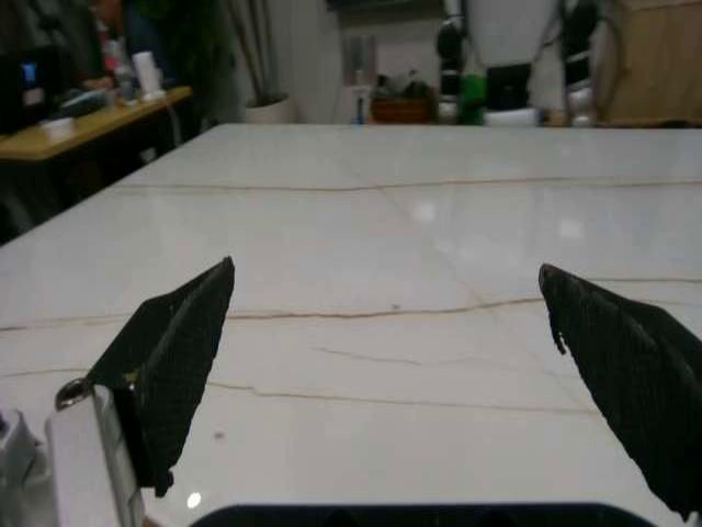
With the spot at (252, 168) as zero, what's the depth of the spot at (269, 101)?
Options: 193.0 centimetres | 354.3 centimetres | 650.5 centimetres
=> 193.0 centimetres
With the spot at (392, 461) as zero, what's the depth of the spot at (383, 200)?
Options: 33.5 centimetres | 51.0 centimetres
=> 33.5 centimetres
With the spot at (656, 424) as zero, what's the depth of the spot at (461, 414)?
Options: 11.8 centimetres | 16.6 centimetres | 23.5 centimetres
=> 23.5 centimetres
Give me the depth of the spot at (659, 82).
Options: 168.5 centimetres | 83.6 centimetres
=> 168.5 centimetres
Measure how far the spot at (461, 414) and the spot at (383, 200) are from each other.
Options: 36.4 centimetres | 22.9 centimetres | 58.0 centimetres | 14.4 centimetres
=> 36.4 centimetres
